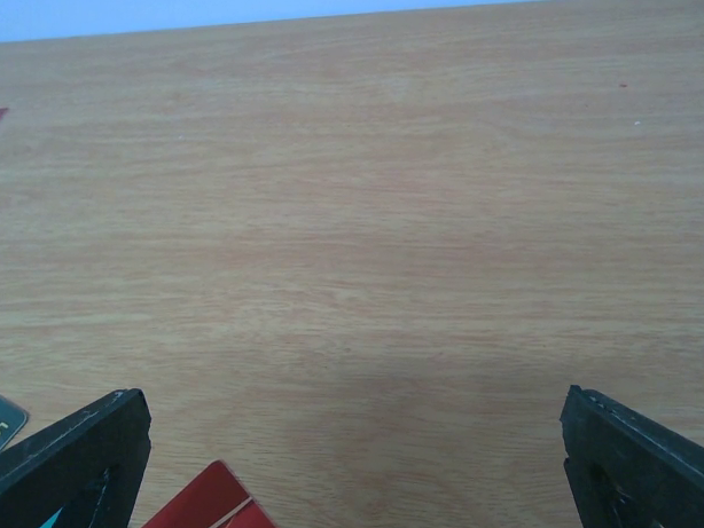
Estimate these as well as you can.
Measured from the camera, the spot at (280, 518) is 6 in away.
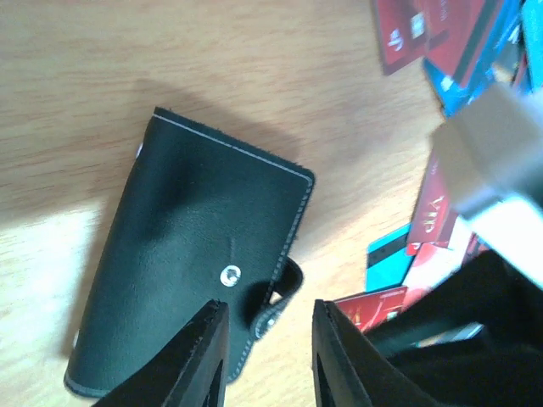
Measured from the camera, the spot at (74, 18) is 4 in away.
